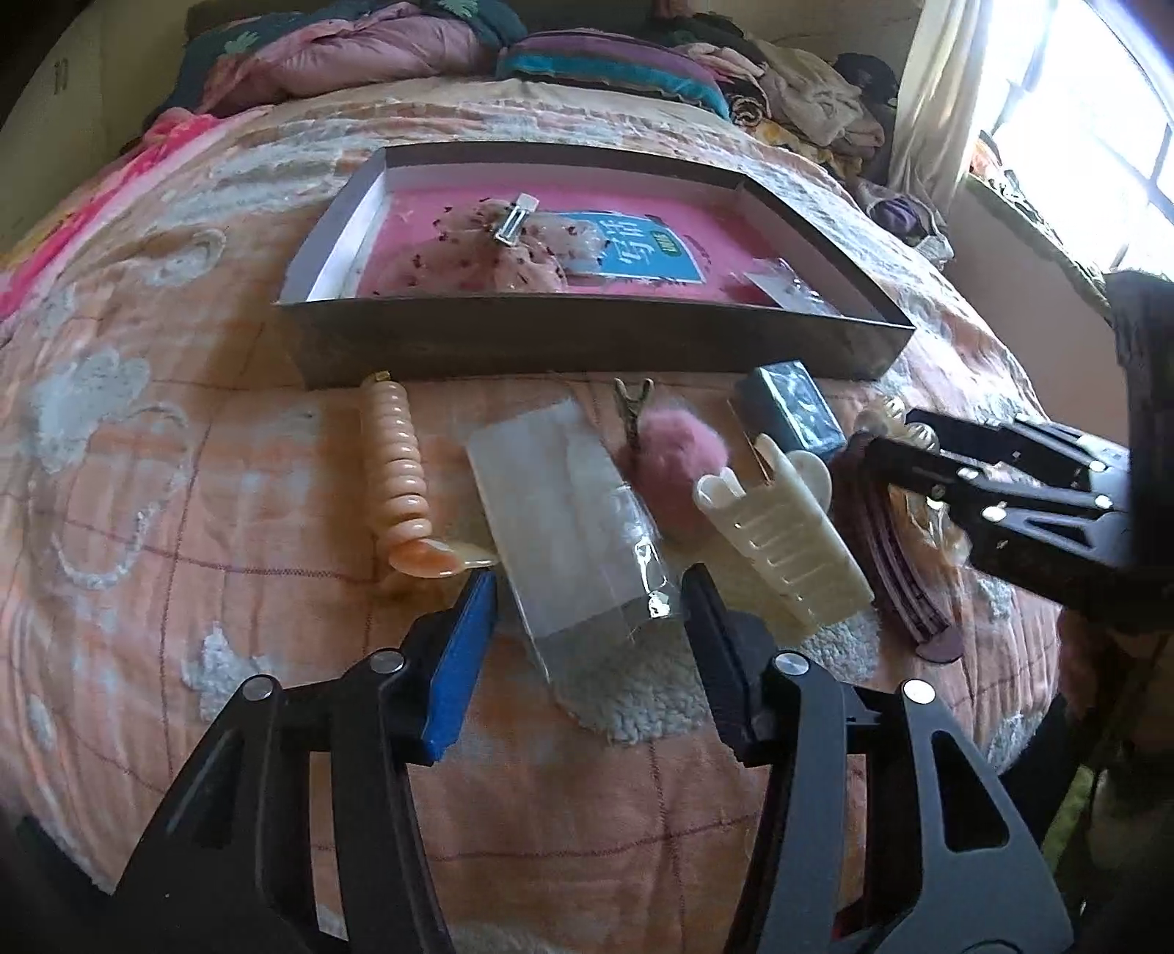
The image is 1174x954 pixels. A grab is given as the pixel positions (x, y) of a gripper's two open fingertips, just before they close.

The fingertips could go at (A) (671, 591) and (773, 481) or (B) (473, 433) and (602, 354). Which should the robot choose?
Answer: A

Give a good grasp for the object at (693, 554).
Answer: [[686, 605], [760, 458]]

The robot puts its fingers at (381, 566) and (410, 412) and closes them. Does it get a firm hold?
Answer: No

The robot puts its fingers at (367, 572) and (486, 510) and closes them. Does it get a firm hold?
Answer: Yes

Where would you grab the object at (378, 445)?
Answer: [[329, 513], [457, 450]]

